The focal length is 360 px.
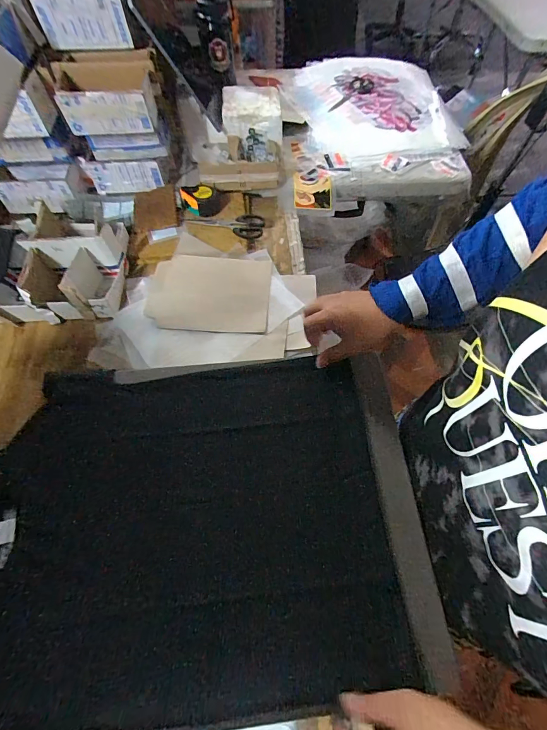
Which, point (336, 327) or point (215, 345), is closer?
point (336, 327)

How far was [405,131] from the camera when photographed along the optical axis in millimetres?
954

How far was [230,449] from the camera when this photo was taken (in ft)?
1.52

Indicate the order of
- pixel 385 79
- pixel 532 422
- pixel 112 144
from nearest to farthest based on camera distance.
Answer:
pixel 532 422 → pixel 112 144 → pixel 385 79

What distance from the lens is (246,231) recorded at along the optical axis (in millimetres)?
791

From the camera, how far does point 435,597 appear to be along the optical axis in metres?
0.37

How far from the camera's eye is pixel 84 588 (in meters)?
0.41

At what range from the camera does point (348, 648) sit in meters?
0.37

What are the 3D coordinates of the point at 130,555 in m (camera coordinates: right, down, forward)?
(-0.162, 0.216, 0.420)

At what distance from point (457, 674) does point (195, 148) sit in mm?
1022

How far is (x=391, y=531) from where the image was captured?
414 millimetres

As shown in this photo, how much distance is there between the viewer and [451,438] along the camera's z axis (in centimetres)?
32.2

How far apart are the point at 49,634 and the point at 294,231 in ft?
2.59

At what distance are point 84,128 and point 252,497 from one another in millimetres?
731

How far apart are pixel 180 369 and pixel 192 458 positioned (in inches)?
4.93

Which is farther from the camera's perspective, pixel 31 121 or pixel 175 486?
pixel 31 121

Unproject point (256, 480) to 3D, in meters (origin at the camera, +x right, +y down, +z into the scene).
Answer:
(-0.021, 0.144, 0.453)

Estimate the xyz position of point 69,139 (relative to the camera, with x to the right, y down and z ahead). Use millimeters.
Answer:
(-417, -462, 731)

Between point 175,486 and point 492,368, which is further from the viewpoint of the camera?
point 175,486

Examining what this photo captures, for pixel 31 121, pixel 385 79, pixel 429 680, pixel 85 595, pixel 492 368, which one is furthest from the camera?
pixel 385 79

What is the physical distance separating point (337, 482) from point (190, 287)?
46.3 cm

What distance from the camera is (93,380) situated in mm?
503

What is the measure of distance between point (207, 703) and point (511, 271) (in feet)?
1.74
